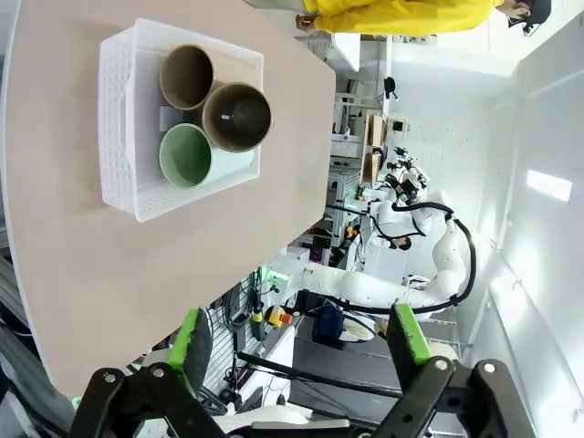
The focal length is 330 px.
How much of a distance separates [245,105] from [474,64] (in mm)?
3630

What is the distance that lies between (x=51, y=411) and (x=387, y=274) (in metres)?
2.59

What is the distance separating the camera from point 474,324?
3263 millimetres

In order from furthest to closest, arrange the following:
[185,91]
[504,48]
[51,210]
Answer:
[504,48], [185,91], [51,210]

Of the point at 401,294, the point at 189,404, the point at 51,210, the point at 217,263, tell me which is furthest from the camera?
the point at 401,294

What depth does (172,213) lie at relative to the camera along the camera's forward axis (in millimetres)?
478

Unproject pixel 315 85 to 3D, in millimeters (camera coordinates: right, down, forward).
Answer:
(74, -437, 982)

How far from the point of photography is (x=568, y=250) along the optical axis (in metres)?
1.67

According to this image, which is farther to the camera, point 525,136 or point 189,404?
point 525,136

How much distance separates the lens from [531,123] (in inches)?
97.31

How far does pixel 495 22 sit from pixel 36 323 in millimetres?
5380

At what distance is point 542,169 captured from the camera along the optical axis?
2.23 metres

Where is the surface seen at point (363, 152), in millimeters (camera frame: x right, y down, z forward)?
(528, -521, 2359)

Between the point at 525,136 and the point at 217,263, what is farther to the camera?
the point at 525,136

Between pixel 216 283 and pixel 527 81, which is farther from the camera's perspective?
pixel 527 81

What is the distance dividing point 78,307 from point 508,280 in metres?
3.28

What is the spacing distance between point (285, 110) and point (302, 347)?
3.19 meters

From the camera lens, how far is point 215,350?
3.135 ft

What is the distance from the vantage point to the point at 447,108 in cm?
417.1

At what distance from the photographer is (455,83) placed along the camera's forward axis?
3.58 metres

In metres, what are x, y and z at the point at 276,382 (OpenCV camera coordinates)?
(-0.072, 0.725, 1.390)

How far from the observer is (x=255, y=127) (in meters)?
0.42

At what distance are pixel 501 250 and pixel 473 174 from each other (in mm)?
1604
